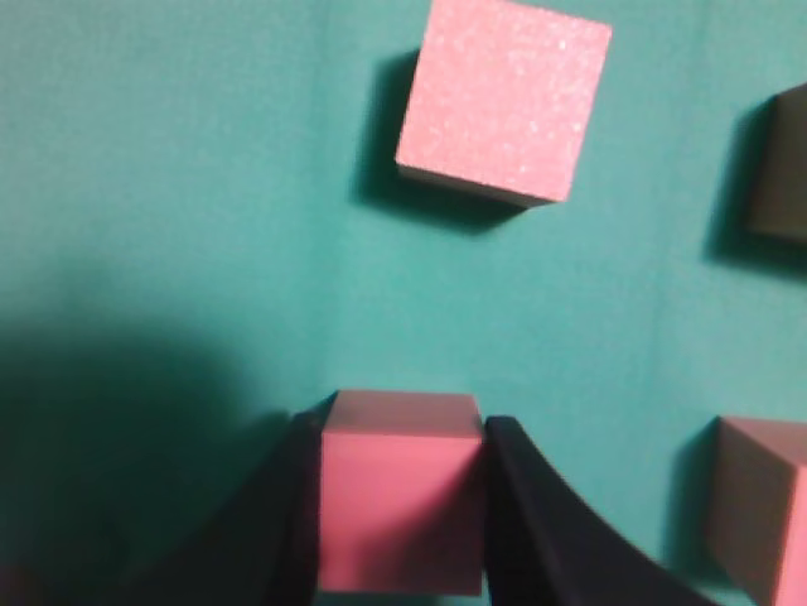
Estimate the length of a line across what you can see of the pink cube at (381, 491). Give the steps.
Actual size ≈ 2.8 cm
Edges: (322, 490), (483, 494)
Size in pixels = sqrt((483 - 322)^2 + (494 - 490)^2) = 161 px
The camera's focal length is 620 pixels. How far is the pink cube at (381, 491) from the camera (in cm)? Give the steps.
Depth = focal length * actual size / size in pixels = 620 * 2.8 / 161 = 10.8 cm
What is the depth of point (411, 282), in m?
0.14
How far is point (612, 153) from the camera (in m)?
0.13
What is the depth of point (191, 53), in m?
0.13
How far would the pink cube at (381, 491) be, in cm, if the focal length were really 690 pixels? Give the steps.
Depth = focal length * actual size / size in pixels = 690 * 2.8 / 161 = 12.0 cm
